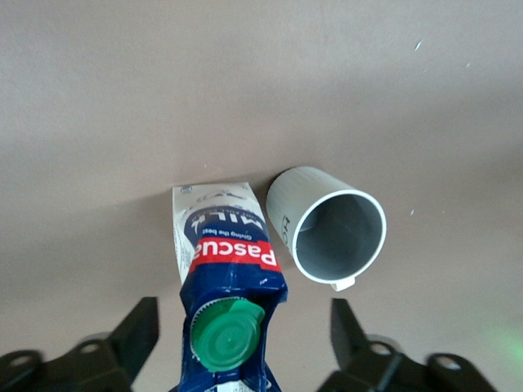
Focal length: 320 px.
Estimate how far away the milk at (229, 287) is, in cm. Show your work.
Actual size: about 4.9 cm
Edge pixels: (182, 289), (287, 286)
Size in the image = sqrt((287 - 182)^2 + (289 - 286)^2) = 105 px
Depth = focal length * actual size / size in the image = 320 * 4.9 / 105 = 14.9 cm
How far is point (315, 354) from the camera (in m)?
0.42
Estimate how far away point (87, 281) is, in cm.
31.5
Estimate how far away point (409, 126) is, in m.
0.34
